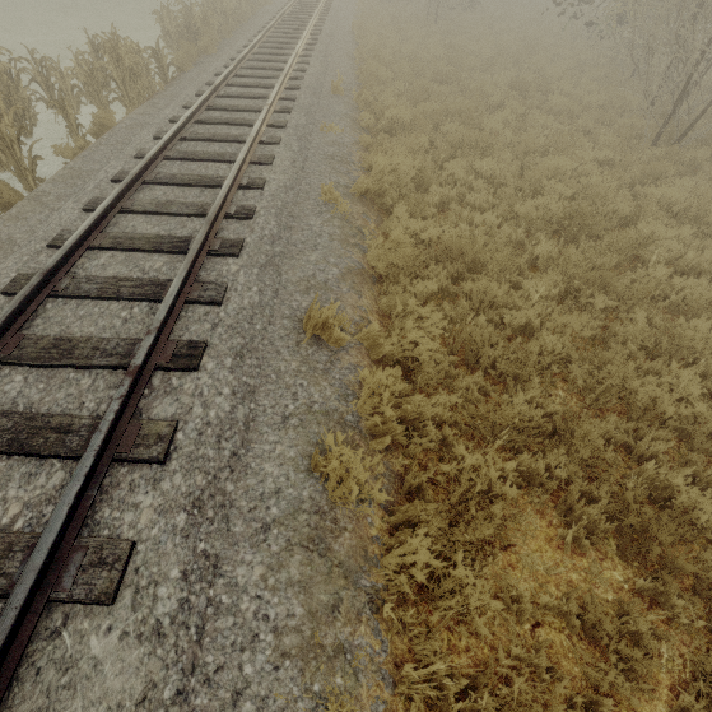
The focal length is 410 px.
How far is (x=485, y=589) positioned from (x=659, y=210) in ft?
24.9

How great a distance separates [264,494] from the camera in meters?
3.27

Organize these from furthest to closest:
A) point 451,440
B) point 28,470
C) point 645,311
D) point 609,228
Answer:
point 609,228 → point 645,311 → point 451,440 → point 28,470

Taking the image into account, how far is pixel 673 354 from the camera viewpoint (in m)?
5.31

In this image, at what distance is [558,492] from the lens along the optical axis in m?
4.10

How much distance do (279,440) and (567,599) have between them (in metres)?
2.66

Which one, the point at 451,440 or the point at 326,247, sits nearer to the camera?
the point at 451,440

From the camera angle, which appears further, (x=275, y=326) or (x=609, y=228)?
(x=609, y=228)

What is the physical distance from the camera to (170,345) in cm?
402

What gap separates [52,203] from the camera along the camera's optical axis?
6.25m

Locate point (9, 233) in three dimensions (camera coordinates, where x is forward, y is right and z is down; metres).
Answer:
(5.59, -4.96, -1.74)

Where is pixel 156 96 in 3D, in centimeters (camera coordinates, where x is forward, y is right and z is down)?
(1085, -549, -709)

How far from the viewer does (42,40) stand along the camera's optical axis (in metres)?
17.6

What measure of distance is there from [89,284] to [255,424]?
277 cm

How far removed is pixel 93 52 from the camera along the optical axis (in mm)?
11459

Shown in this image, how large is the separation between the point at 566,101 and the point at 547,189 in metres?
6.22

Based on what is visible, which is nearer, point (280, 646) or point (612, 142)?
point (280, 646)

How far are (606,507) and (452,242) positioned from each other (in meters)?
3.97

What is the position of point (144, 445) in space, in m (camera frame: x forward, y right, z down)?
(3.26, -1.74, 0.73)

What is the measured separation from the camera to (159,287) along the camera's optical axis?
15.3 feet

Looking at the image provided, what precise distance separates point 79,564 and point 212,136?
794cm

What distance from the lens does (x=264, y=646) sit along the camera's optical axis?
2586 mm

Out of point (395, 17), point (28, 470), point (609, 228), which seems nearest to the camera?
point (28, 470)
